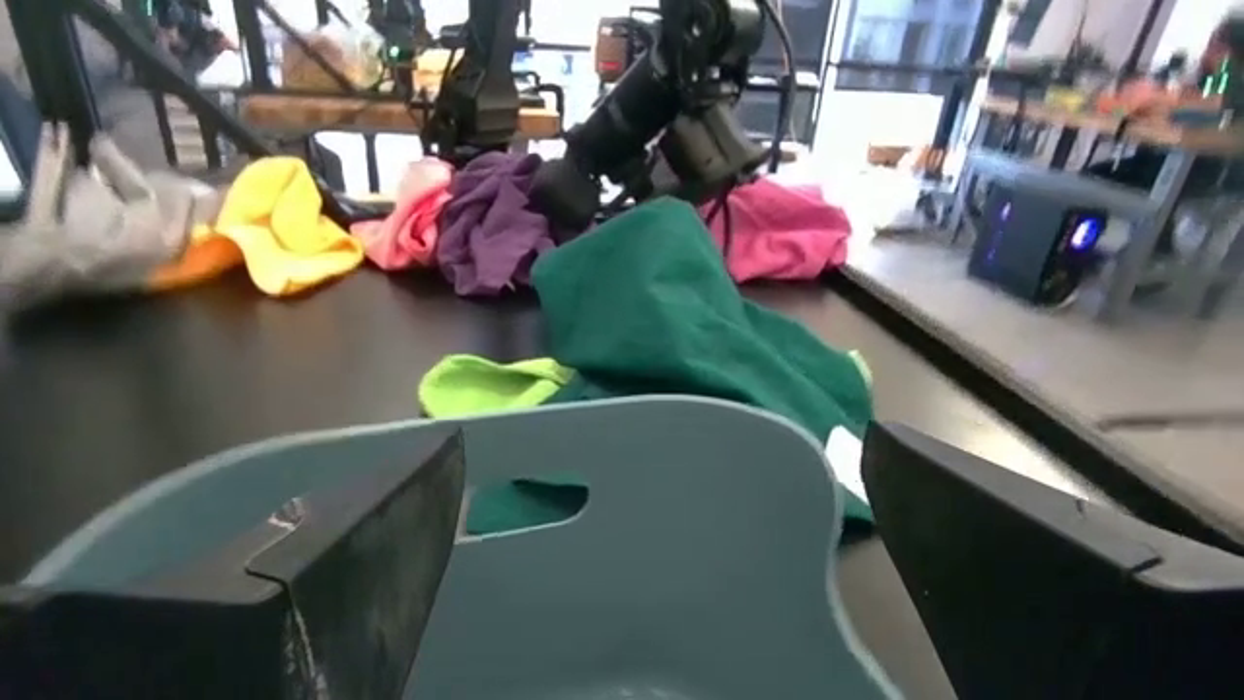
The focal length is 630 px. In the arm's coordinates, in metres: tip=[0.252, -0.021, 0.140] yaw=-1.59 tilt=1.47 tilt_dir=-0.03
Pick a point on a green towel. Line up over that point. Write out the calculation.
Green towel: pixel (657, 331)
Spot straight below the gripper: below the image
Offset right in the image ≈ 0.015 m
Offset up in the image ≈ 0.219 m
Image right, in the arm's axes = (cos(yaw), sin(yaw)) = (cos(-1.59), sin(-1.59)) = (-0.019, -1.000)
Image up, in the arm's axes = (-sin(yaw), cos(yaw)) = (1.000, -0.019)
Move = offset right * image right + offset up * image up = 0.015 * (-0.019, -1.000) + 0.219 * (1.000, -0.019) = (0.219, -0.019) m
Goal = tip + move = (0.252, -0.021) + (0.219, -0.019) = (0.471, -0.040) m
Length of the move = sqrt(0.219^2 + (-0.019)^2) = 0.220 m
Lined up already (within 0.02 m)? 0.220 >= 0.02, so no
